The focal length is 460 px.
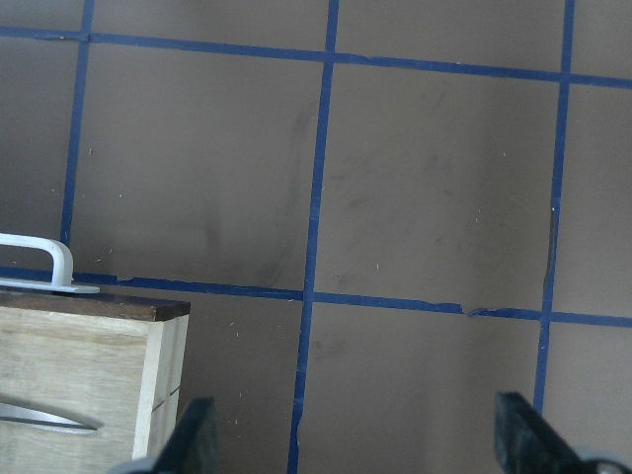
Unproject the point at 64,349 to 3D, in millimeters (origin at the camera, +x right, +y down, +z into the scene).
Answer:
(-185, 81, 334)

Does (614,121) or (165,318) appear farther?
(614,121)

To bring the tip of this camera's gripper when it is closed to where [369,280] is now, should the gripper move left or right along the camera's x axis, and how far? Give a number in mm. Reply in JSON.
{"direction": "right", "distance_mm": 40}

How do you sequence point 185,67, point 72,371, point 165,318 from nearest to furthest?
point 165,318 → point 72,371 → point 185,67

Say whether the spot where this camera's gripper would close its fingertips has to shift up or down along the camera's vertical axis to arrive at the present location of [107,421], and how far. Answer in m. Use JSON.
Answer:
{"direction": "down", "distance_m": 0.075}

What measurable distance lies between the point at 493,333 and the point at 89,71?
0.48 m

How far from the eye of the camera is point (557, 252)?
1.496ft

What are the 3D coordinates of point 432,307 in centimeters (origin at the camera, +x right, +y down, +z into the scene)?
(11.4, 6.8, 45.5)

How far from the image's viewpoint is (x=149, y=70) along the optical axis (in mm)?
451

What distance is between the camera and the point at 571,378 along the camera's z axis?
457 mm

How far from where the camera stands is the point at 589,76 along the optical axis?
1.495 feet

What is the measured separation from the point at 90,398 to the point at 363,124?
334 millimetres

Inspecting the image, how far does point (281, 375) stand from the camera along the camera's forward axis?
1.488 feet

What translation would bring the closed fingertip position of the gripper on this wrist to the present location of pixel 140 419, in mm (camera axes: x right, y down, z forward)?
(-122, 55, 125)

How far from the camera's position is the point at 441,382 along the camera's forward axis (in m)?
0.46

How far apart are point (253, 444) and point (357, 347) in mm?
142

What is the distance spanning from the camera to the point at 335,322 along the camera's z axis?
17.88 inches

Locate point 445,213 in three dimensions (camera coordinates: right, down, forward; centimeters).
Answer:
(12.7, -2.5, 45.5)

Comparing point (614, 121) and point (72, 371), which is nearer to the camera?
point (72, 371)

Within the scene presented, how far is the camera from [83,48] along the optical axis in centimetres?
45.0

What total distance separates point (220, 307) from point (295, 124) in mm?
195

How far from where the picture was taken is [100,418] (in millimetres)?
331

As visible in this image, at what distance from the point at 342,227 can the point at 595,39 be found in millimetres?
316

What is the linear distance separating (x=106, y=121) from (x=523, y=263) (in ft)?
1.43

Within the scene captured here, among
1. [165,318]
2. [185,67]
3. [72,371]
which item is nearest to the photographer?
[165,318]

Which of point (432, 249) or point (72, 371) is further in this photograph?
point (432, 249)

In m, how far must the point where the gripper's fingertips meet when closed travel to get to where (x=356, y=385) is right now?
0.31
